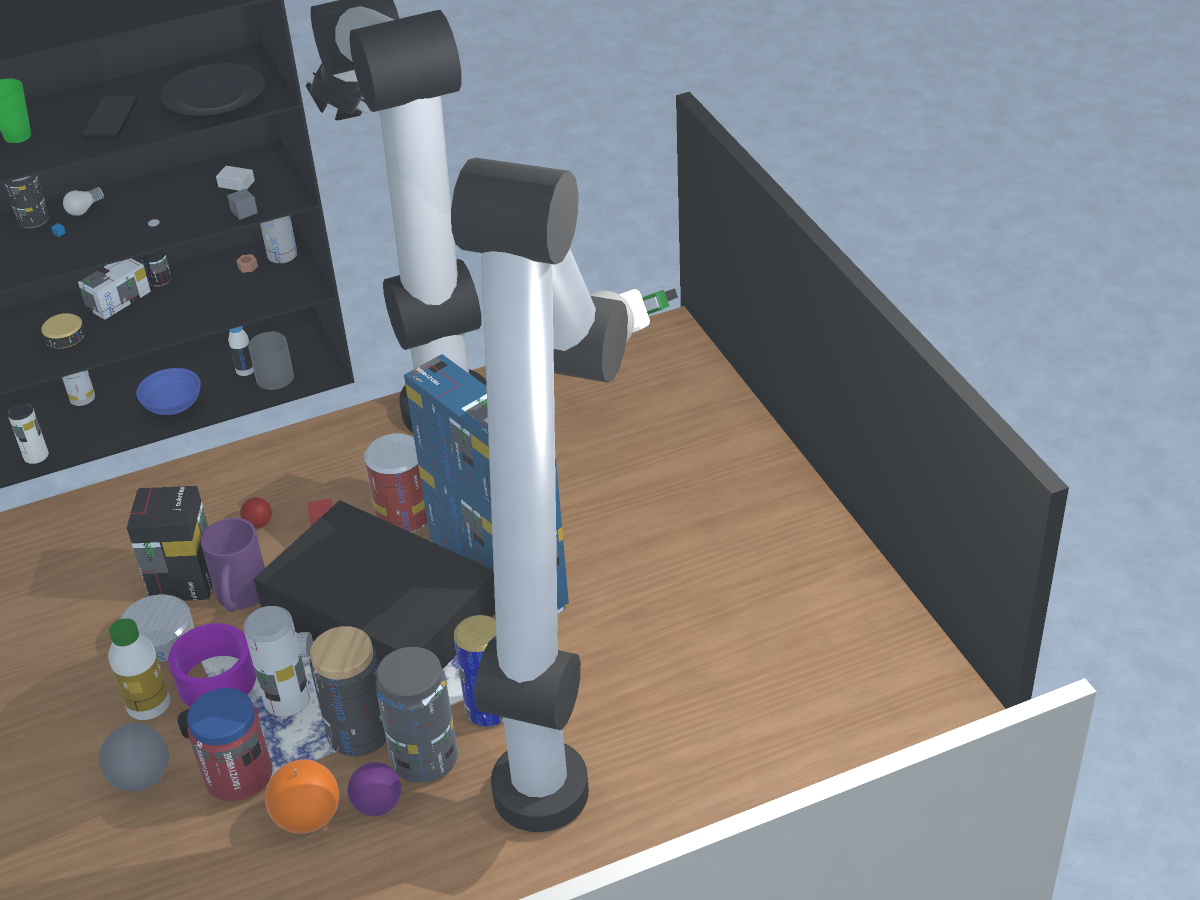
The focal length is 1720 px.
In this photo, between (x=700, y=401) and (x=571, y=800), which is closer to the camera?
(x=571, y=800)

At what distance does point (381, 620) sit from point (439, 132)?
1.867 ft

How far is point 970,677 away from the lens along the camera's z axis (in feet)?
6.391

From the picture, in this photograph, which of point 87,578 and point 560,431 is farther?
point 560,431

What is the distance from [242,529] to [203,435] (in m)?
1.769

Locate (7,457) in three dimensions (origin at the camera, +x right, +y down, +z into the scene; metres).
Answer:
(-1.292, 0.016, 3.756)

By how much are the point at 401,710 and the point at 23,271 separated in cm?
201.8

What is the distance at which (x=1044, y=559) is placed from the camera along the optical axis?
1.739 m

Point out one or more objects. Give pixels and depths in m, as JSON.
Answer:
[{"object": "jar", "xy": [229, 744], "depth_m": 1.805}]

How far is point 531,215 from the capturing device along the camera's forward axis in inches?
55.44

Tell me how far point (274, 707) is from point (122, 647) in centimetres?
18.0

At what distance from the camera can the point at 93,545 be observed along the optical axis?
2.181m

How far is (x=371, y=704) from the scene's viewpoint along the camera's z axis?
1.856 meters

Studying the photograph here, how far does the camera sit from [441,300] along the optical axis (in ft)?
7.134

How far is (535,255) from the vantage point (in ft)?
4.691

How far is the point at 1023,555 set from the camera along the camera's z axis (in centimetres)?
176.7

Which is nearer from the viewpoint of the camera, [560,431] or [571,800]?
[571,800]

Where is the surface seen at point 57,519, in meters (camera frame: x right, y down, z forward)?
(-0.699, 0.090, 2.220)
